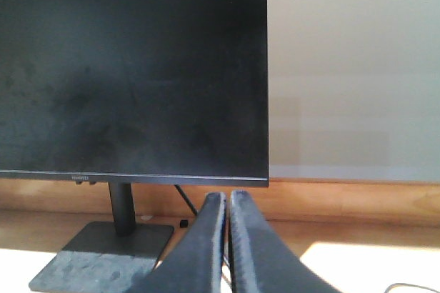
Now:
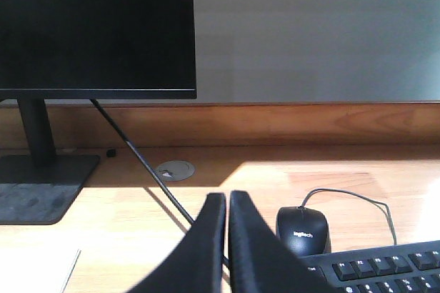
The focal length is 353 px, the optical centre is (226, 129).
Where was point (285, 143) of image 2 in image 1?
[358, 221]
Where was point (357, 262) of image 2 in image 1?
out of view
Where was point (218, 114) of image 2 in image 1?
[287, 189]
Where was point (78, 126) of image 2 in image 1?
[155, 195]
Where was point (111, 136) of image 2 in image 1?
[185, 206]
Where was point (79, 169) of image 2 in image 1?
[155, 241]
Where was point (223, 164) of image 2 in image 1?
[292, 242]
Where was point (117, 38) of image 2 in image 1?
[198, 132]
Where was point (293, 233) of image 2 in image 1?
out of view
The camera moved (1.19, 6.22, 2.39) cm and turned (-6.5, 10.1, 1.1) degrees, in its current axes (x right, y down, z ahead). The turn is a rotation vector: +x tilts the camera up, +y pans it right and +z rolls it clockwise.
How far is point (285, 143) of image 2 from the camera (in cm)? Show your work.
Match in image 1: (358, 221)
Lens distortion: small
Without the rotation = (358, 221) rotated by (6.5, -10.1, -1.1) degrees = (290, 174)
Disparity in y = 174 - 143 = 31 px
Pixels from centre = 174 - 129 = 45 px
Depth = (focal length * move down - pixels from centre * move ahead) / disparity = (353 * 6.22 - 45 * 2.39) / 31 = (2195.66 - 107.55) / 31 = 2088.11 / 31 = 67.4 cm
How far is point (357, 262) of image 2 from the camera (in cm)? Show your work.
Match in image 1: out of view, so can't triangulate
Estimated depth: about 37.2 cm
